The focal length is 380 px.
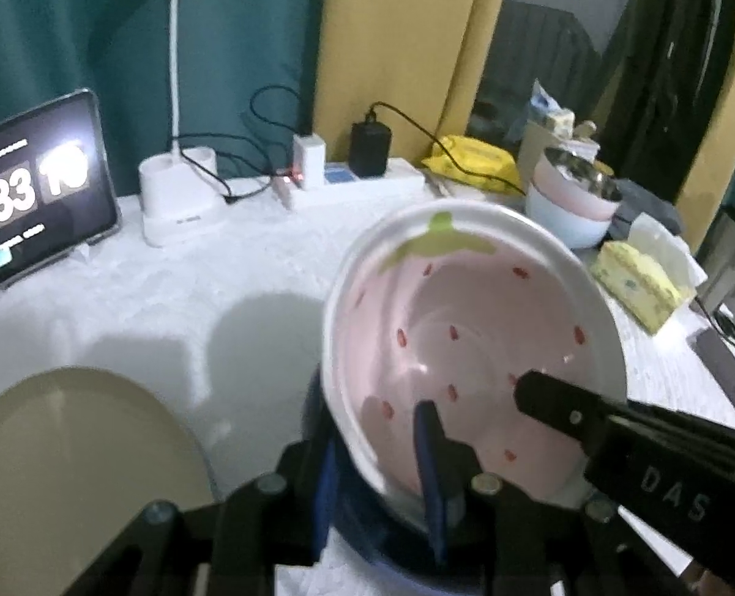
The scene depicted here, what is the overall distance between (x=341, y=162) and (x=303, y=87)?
0.118m

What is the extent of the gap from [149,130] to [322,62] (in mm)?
223

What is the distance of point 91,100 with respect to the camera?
29.5 centimetres

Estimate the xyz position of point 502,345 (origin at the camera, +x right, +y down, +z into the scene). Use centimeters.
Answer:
(6.1, 2.1, 16.1)

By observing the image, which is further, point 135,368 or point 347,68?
point 347,68

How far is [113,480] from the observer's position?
0.171m

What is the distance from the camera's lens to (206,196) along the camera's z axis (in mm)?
394

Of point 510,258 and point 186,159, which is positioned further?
point 186,159

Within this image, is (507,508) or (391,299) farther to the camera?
(391,299)

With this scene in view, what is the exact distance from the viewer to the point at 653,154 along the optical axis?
0.818m

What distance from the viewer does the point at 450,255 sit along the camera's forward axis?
15.2 centimetres

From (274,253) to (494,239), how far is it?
0.873ft

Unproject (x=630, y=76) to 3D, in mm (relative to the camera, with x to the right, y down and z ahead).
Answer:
(822, -726, 818)

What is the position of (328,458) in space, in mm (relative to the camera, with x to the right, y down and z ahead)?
(-10, 41, 89)

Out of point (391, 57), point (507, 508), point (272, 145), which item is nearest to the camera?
point (507, 508)

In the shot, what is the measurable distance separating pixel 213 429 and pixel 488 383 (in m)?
0.175

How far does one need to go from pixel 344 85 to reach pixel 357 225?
18.1 centimetres

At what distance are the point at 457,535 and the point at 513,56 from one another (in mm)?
1173

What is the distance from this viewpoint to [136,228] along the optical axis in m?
0.374

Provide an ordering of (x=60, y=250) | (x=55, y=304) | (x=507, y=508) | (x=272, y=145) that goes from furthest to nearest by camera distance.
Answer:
(x=272, y=145) > (x=60, y=250) > (x=55, y=304) > (x=507, y=508)

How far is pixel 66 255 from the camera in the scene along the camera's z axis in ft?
1.048

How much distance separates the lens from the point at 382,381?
145 mm

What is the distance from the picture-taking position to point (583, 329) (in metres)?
0.139
